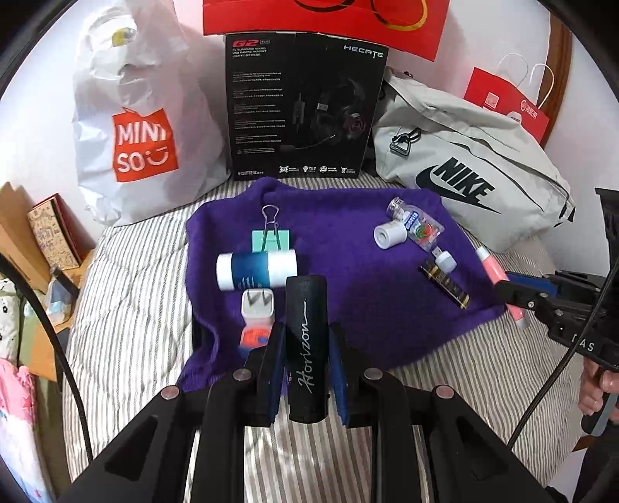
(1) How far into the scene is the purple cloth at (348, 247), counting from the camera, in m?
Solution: The purple cloth at (348, 247) sits about 0.277 m away.
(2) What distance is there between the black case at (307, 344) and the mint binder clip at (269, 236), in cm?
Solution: Looks like 16.7 cm.
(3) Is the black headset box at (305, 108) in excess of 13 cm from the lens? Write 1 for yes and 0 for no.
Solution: 1
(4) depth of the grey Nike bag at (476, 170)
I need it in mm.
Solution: Roughly 260 mm.
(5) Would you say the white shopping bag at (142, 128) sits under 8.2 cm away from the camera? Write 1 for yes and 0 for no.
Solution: 0
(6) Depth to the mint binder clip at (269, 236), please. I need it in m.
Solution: The depth is 0.255 m.
